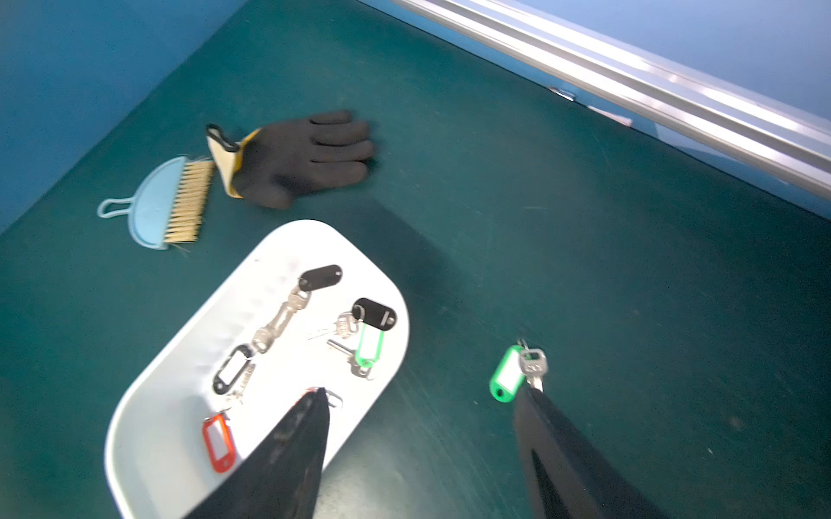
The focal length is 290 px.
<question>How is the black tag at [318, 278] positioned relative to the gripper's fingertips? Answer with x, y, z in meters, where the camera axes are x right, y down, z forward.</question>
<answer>(-0.107, -0.022, 0.215)</answer>
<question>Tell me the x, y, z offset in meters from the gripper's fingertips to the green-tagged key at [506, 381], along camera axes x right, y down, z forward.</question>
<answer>(0.078, 0.060, 0.166)</answer>
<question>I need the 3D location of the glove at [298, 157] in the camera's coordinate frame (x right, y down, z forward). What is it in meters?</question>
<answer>(-0.141, -0.104, 0.354)</answer>
